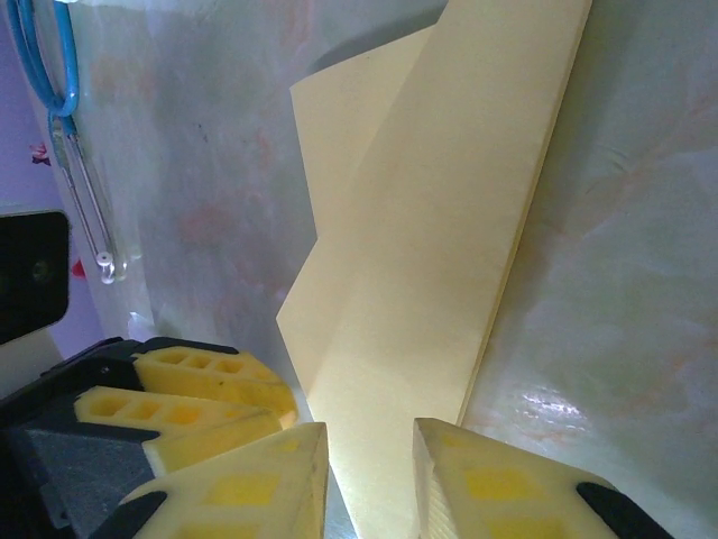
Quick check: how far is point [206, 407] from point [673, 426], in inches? That's roughly 4.8 in.
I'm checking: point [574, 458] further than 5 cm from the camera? Yes
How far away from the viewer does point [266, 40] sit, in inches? The camera is 5.6 in from point [266, 40].
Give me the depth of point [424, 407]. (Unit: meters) 0.124 m.
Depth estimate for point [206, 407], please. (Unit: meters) Roughly 0.138 m.
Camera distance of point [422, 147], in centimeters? Around 10.2 cm.
